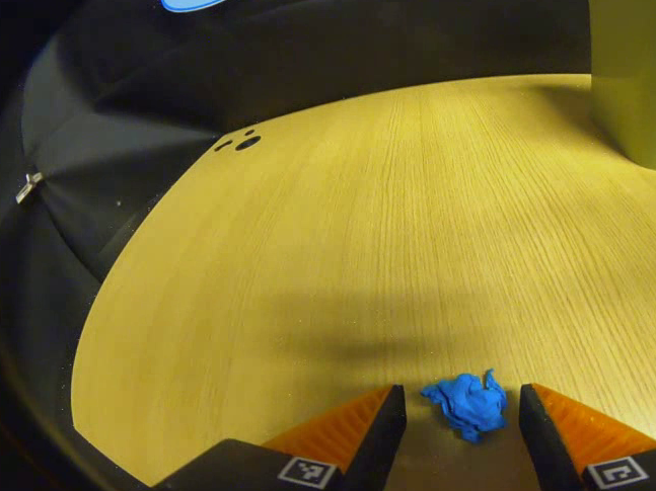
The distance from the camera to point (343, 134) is 45.8 cm.
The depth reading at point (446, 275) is 20.4 cm.
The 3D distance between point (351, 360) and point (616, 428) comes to 14.9 cm.
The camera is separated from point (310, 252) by 27.8 cm.
